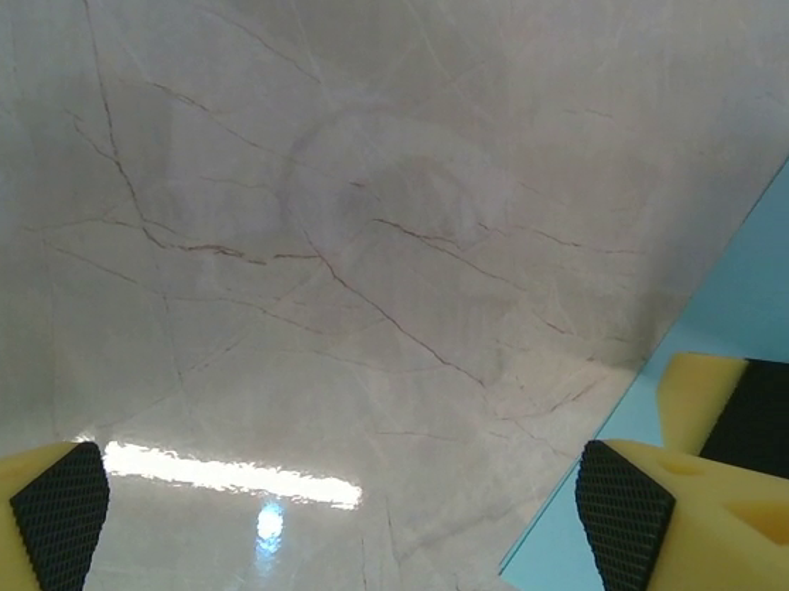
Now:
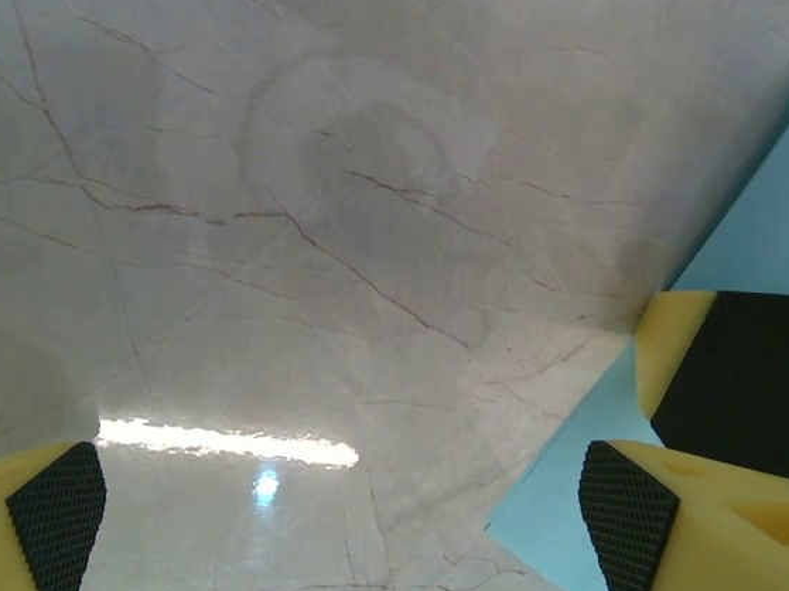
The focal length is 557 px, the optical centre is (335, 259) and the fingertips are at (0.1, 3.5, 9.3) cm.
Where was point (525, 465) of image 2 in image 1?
[537, 503]
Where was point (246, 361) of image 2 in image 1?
[278, 389]
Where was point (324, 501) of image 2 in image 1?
[344, 526]
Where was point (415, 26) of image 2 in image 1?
[439, 91]
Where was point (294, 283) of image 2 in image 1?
[325, 319]
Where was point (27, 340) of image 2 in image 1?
[87, 363]
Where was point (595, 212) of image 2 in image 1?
[604, 260]
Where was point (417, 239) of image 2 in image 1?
[438, 282]
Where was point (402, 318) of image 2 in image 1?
[422, 355]
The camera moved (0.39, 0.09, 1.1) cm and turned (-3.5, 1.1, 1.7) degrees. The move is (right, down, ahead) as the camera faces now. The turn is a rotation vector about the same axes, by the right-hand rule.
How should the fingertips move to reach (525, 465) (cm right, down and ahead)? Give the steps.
In image 1: (537, 503)
Lens distortion: small, but the shift is too small to rely on once the turn is undone
Estimated depth ≈ 15.6 cm
Right of the camera = (x - centre x) * depth / focal length = (525 - 335) * 15.6 / 557 = 5.3 cm
Down from the camera = (y - centre y) * depth / focal length = (465 - 259) * 15.6 / 557 = 5.8 cm
From the fingertips = (right, down, depth) - fingertips = (5.3, 5.8, 15.6) - (0.1, 3.5, 9.3) = (5.2, 2.3, 6.3) cm
Between the fingers? no
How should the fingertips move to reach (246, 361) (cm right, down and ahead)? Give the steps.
In image 1: (278, 389)
Lens distortion: small
Corrected for the turn = (278, 389) rotated by (3.5, -1.1, -1.7) degrees = (271, 356)
Parallax in x = 271 - 246 = 25 px
Pixels from centre = 271 - 335 = -64 px
Depth = (focal length * move right - pixels from centre * move ahead) / parallax = (557 * 0.39 - (-64) * 1.1) / 25 = (217.23 - (-70.4)) / 25 = 287.63 / 25 = 11.5 cm
Right of the camera = (x - centre x) * depth / focal length = (246 - 335) * 11.5 / 557 = -1.8 cm
Down from the camera = (y - centre y) * depth / focal length = (361 - 259) * 11.5 / 557 = 2.1 cm
From the fingertips = (right, down, depth) - fingertips = (-1.8, 2.1, 11.5) - (0.1, 3.5, 9.3) = (-1.9, -1.4, 2.2) cm
Between the fingers? no
